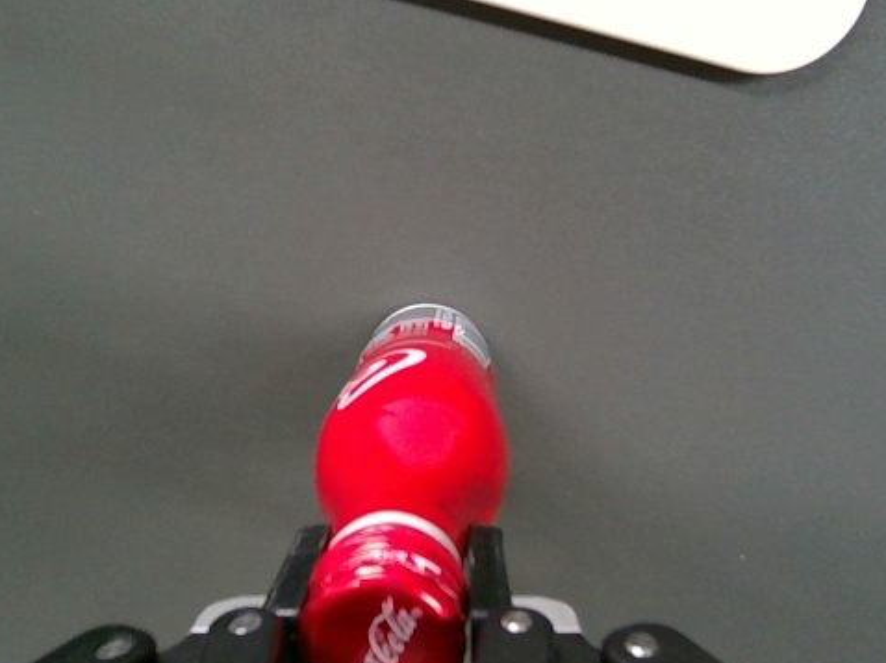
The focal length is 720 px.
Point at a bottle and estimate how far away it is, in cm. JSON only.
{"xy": [412, 458], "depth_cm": 15.2}
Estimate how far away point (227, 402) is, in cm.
29.6
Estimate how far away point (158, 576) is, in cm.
31.0
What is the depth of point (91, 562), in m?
0.310
